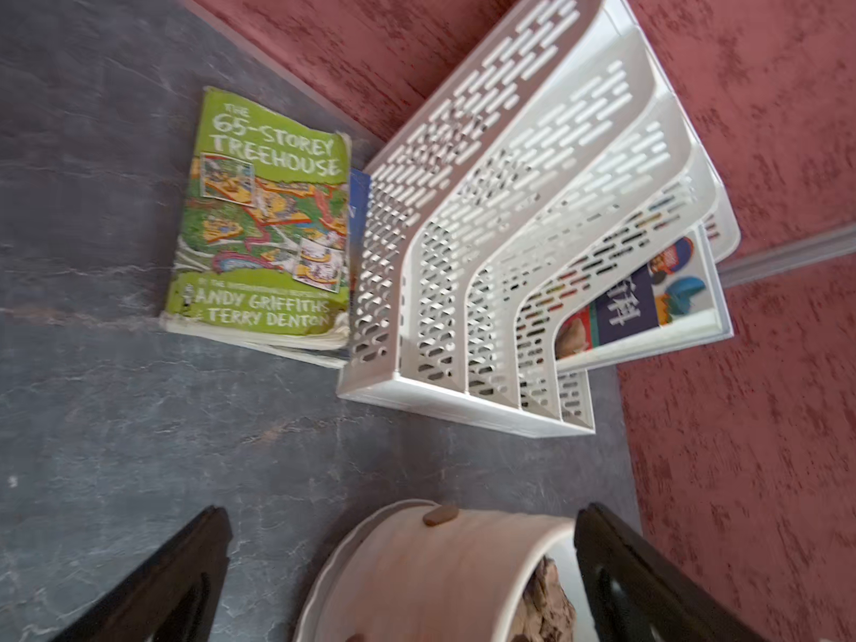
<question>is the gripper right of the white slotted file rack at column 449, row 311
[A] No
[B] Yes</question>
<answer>A</answer>
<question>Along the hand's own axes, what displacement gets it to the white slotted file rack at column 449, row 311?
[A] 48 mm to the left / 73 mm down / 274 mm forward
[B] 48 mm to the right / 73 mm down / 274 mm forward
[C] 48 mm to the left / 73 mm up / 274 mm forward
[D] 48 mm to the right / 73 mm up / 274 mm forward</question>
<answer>B</answer>
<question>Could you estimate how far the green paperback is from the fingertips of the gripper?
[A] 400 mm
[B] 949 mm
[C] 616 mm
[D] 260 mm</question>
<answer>D</answer>
